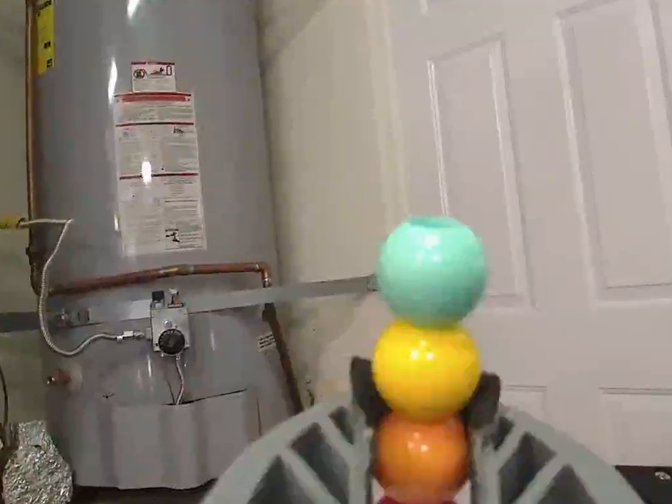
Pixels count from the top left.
In this gripper camera view, is the yellow bead located at (428,371) too wide to fit between fingers that open to 40mm? no
From the yellow bead located at (428,371), is the orange bead located at (417,460) down or up in the frame? down
